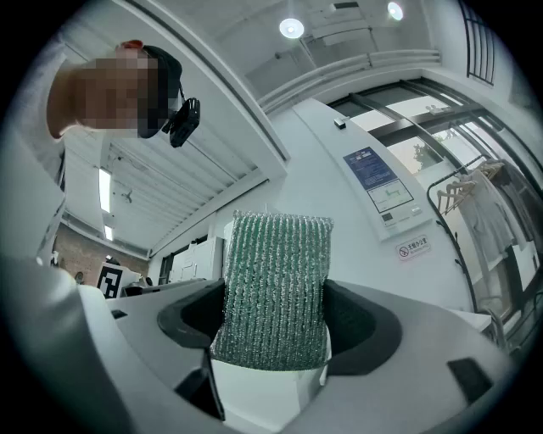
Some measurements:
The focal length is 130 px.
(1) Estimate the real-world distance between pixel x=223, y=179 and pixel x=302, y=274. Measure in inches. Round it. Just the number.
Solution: 77
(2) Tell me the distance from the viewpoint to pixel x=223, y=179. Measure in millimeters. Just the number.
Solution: 1790
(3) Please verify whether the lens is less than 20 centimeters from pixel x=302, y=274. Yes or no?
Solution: yes
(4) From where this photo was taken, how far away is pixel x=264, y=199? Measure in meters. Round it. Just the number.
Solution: 1.54
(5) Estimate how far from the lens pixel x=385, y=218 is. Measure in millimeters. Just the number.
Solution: 722
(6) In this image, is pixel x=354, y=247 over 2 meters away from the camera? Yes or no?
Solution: no
